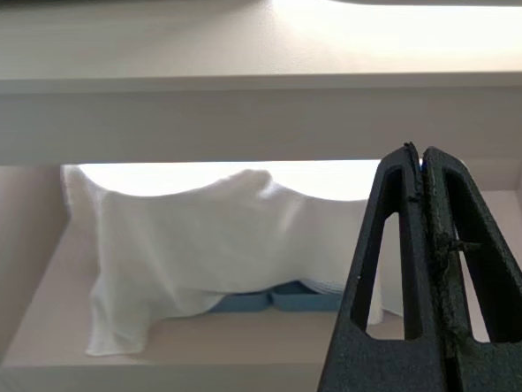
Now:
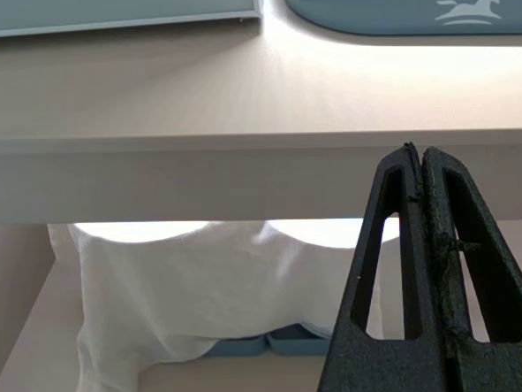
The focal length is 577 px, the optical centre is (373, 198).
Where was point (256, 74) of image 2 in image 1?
[267, 28]
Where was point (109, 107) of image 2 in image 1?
[136, 53]
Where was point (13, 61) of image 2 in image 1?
[46, 16]
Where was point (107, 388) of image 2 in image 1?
[119, 338]
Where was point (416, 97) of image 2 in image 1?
[410, 47]
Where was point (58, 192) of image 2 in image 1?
[89, 131]
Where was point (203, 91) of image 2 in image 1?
[220, 41]
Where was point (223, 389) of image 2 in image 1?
[229, 341]
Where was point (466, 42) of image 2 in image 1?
[456, 3]
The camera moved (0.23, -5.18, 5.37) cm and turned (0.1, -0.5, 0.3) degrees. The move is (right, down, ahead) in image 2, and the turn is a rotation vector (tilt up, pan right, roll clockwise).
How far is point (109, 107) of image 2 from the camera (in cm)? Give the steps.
In image 1: (136, 53)
Lens distortion: small
Corrected for the turn = (136, 53) rotated by (-0.1, 0.5, -0.3) degrees = (141, 56)
Parallax in y = 56 - 107 = -51 px
Pixels from centre = 56 - 198 = -142 px
Depth = (focal length * move down - pixels from centre * move ahead) / parallax = (577 * (-5.18) - (-142) * 5.37) / (-51) = (-2988.86 - (-762.54)) / (-51) = -2226.32 / (-51) = 43.7 cm
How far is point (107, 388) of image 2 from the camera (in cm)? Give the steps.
In image 1: (119, 338)
Lens distortion: small
Corrected for the turn = (119, 338) rotated by (-0.1, 0.5, -0.3) degrees = (126, 340)
Parallax in y = 340 - 388 = -48 px
Pixels from centre = 340 - 198 = 142 px
Depth = (focal length * move down - pixels from centre * move ahead) / parallax = (577 * (-5.18) - 142 * 5.37) / (-48) = (-2988.86 - 762.54) / (-48) = -3751.4 / (-48) = 78.2 cm
